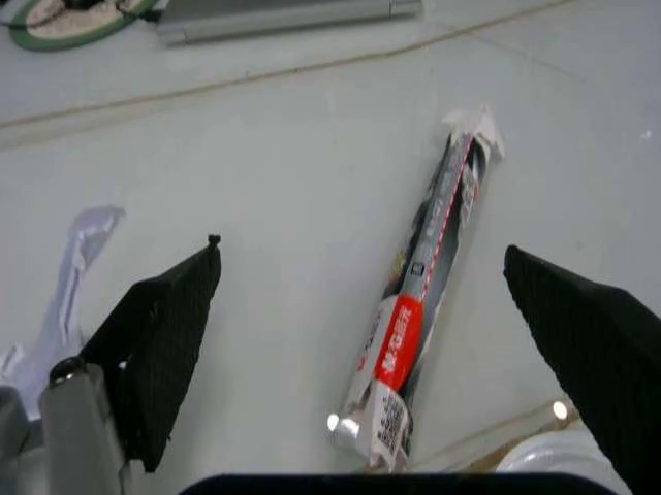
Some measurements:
* **depth excess of the spot at pixel (196,71) over the long silver-and-red wrapper @ (423,299):** 185 mm
* **distance between the long silver-and-red wrapper @ (423,299) and the spot at pixel (177,221):** 192 mm
* **the spot at pixel (452,81) or the spot at pixel (43,234) nearer camera:** The spot at pixel (43,234)
* **range to the spot at pixel (543,375):** 180 mm
* **the spot at pixel (379,40) camera depth:** 361 mm
* **straight-line distance the spot at pixel (452,81) to the spot at pixel (405,167):** 102 mm
